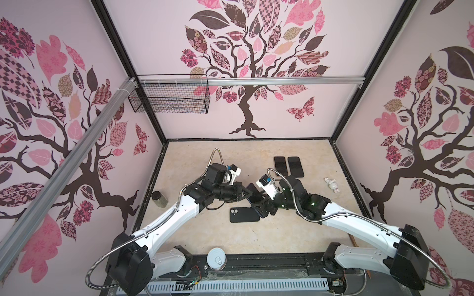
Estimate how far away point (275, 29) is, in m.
0.783
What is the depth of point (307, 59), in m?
0.885
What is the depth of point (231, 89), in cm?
100.9
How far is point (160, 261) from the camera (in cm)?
51.5
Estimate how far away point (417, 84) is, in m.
0.690
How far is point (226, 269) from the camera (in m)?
0.749
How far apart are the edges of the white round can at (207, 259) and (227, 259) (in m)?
0.081
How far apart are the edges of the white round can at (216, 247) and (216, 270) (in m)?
0.086
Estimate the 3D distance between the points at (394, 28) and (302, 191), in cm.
81.4
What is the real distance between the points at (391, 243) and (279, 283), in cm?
47.1
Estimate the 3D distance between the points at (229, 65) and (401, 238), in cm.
91.8
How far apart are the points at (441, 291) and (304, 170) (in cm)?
66.8
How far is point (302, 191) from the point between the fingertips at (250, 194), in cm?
23.1
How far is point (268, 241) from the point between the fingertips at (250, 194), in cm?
26.3
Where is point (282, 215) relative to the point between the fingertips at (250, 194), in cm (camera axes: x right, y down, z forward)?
17.0, 14.0, 15.1
